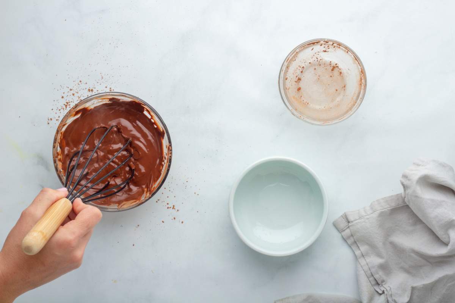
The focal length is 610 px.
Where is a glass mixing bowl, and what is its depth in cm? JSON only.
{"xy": [94, 103], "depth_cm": 95.9}
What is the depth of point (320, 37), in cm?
100.1
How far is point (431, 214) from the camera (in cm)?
94.0
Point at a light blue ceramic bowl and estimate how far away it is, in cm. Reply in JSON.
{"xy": [278, 206], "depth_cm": 99.4}
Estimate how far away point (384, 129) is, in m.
1.000
